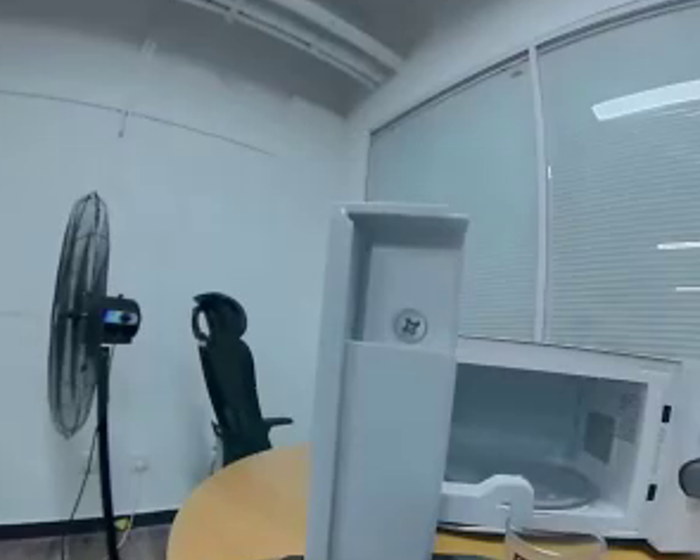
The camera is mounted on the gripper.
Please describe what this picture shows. The picture shows a room with a black pedestal fan, a dark office chair, and a round wooden table holding an open white microwave, with a pale upright piece bearing a screw in the foreground.
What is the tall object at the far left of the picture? A black pedestal fan
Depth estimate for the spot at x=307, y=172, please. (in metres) The distance from the camera to the spot at x=307, y=172 is 2.32 meters.
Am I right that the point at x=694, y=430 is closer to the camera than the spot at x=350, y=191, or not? yes
